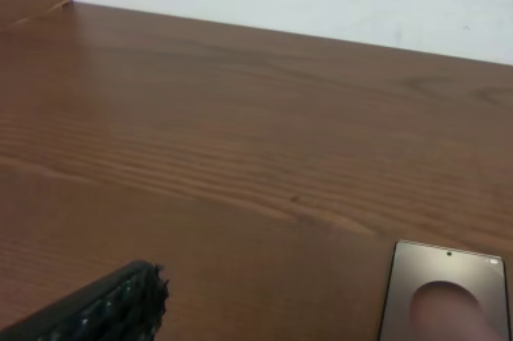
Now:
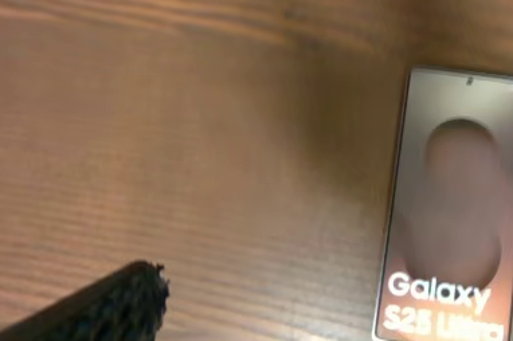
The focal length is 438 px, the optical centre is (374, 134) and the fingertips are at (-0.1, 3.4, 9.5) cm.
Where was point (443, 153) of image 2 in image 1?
[428, 309]
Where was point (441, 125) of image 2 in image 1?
[424, 285]
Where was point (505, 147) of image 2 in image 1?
[487, 305]
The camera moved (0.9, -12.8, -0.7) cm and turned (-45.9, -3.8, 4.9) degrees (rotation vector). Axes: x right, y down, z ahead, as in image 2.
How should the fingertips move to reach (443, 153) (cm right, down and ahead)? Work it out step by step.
In image 1: (428, 309)
Lens distortion: small
Corrected for the turn = (428, 309) rotated by (45.9, 3.8, -4.9) degrees = (460, -69)
Disparity in y = -69 - 153 = -222 px
Pixels from centre = -69 - 134 = -203 px
Depth = (focal length × move down - pixels from centre × move ahead) / disparity = (438 × (-12.8) - (-203) × (-0.7)) / (-222) = (-5606.4 - 142.1) / (-222) = -5748.5 / (-222) = 25.9 cm
Right of the camera = (x - centre x) × depth / focal length = (443 - 374) × 25.9 / 438 = 4.1 cm
Down from the camera = (y - centre y) × depth / focal length = (153 - 134) × 25.9 / 438 = 1.1 cm
From the fingertips = (right, down, depth) - fingertips = (4.1, 1.1, 25.9) - (-0.1, 3.4, 9.5) = (4.2, -2.3, 16.4) cm
Would the fingertips close on that exact spot? no
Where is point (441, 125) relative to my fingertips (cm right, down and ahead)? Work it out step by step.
In image 1: (424, 285)
Lens distortion: small
Corrected for the turn = (424, 285) rotated by (45.9, 3.8, -4.9) degrees = (457, -95)
Disparity in y = -95 - 125 = -220 px
Pixels from centre = -95 - 134 = -229 px
Depth = (focal length × move down - pixels from centre × move ahead) / disparity = (438 × (-12.8) - (-229) × (-0.7)) / (-220) = (-5606.4 - 160.3) / (-220) = -5766.7 / (-220) = 26.2 cm
Right of the camera = (x - centre x) × depth / focal length = (441 - 374) × 26.2 / 438 = 4.0 cm
Down from the camera = (y - centre y) × depth / focal length = (125 - 134) × 26.2 / 438 = -0.5 cm
From the fingertips = (right, down, depth) - fingertips = (4.0, -0.5, 26.2) - (-0.1, 3.4, 9.5) = (4.1, -3.9, 16.7) cm
Would the fingertips close on that exact spot? no
